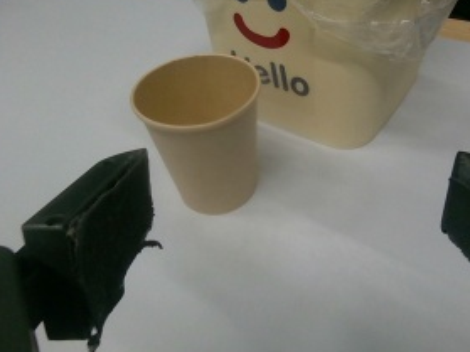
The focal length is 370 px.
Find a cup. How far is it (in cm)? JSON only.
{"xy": [201, 142], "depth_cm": 18.4}
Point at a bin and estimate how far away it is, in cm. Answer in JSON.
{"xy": [325, 44], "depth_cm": 22.0}
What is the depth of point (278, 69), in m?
0.255
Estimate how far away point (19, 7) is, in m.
0.557
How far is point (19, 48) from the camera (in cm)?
45.2
